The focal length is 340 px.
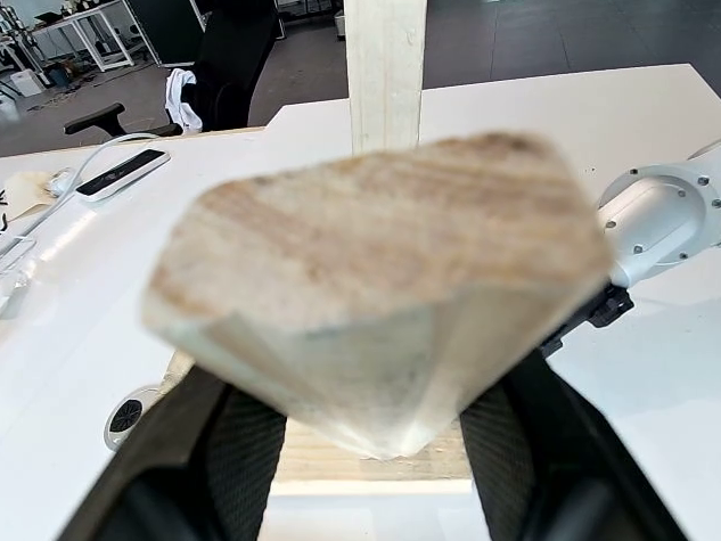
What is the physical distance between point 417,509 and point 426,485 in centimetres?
2.4

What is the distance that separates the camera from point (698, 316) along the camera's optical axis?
0.791 feet

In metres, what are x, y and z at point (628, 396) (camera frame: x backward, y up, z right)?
(-0.213, -0.081, 0.171)

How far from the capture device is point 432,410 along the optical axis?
0.068 meters

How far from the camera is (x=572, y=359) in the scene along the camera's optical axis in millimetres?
235

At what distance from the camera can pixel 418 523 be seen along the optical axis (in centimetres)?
17.6

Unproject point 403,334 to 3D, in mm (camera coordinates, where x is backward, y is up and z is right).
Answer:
(-55, -10, 7)

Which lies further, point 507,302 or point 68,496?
point 68,496

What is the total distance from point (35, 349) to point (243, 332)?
15.00 inches

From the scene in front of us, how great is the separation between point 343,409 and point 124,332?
1.045 ft

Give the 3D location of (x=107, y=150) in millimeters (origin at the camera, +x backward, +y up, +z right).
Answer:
(-595, 197, -419)

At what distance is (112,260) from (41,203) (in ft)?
0.766

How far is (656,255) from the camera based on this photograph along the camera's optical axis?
18.5 cm

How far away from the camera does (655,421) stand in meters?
0.200

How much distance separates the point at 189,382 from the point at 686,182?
246 millimetres

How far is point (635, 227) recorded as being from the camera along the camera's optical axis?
187 mm

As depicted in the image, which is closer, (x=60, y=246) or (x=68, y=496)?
(x=68, y=496)

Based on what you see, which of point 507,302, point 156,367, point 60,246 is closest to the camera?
point 507,302

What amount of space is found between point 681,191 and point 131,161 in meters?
0.655

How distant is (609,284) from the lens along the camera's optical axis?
0.196 metres

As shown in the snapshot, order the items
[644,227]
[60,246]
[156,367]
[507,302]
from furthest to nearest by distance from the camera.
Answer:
[60,246]
[156,367]
[644,227]
[507,302]

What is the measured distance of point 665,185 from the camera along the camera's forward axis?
0.187 m

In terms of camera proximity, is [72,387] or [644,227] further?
[72,387]
